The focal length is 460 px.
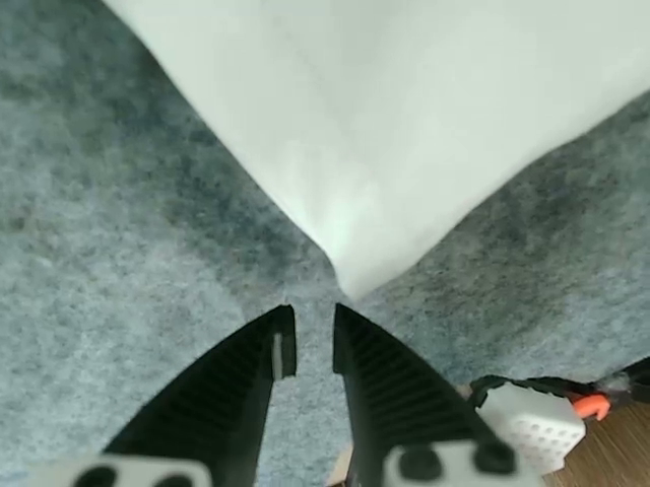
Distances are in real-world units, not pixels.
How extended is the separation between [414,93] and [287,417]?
12.2 centimetres

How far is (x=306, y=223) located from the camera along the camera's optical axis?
11.3 cm

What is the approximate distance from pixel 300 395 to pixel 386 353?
0.068 metres

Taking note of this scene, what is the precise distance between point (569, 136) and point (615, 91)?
0.013m

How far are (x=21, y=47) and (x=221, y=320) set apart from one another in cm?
8.0

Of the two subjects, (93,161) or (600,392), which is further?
(600,392)

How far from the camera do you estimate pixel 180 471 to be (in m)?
0.072

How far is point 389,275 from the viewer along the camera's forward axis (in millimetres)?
134

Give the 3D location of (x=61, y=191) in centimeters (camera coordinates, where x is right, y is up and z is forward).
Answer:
(-5.0, 1.0, 9.1)

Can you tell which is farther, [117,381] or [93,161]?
[117,381]

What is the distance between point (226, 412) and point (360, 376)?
27mm

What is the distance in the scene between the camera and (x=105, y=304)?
4.49 inches

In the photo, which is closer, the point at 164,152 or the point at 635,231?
the point at 164,152

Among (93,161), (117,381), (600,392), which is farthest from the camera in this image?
(600,392)

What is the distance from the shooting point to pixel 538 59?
0.094m

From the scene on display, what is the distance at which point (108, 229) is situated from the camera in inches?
3.94

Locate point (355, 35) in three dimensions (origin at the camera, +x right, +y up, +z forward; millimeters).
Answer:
(7, 37, 83)

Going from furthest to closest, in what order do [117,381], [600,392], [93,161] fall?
[600,392]
[117,381]
[93,161]

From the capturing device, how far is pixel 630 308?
0.181 metres

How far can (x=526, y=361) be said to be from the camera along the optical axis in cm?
18.7

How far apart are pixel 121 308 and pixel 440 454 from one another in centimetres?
8.2

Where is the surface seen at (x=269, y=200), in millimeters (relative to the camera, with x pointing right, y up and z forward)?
(-10, 9, 106)

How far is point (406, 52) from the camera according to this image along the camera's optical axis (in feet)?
0.287
